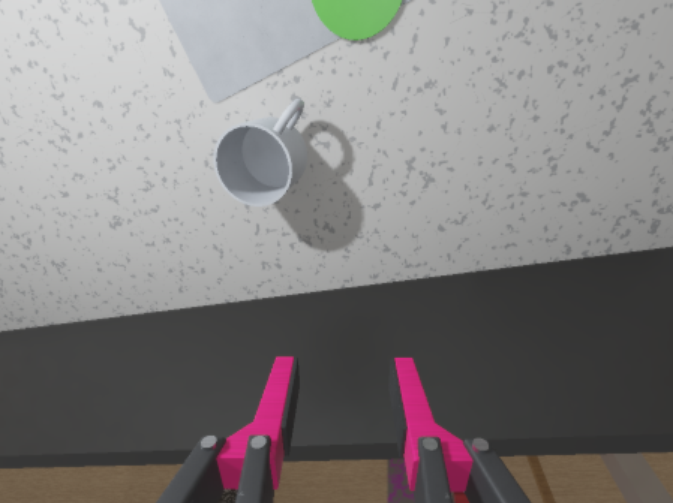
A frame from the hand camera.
1. Work out how much the end effector should move sideways and vertically to point at the mug @ (261, 157).
10.7 cm to the left / 3.1 cm up
2. left/right + up/down from the gripper's centerline to the spot at (376, 36)
3.3 cm to the right / 15.7 cm up
3. I need the approach-axis distance from the fingertips to the mug @ (261, 157).
36.6 cm
4. How far should the hand move laterally to line up with the spot at (225, 12)?
13.1 cm to the left
5. What's the spacing between the jaw tips and the spot at (343, 258)?
37.6 cm
6. How much further along its pointing direction must the tool tip go to reach the level of the spot at (225, 12)?
36.9 cm
7. How far forward, along the gripper's axis, is the spot at (376, 36) from the tips of the jaws?
35.3 cm
